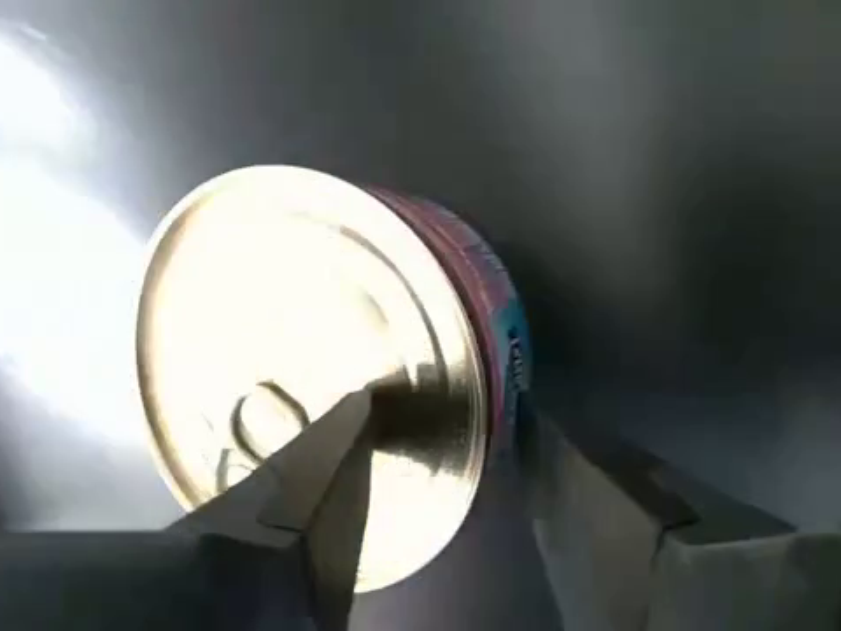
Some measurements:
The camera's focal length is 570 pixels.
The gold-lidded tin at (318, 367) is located 3 centimeters from the end effector's fingertips.
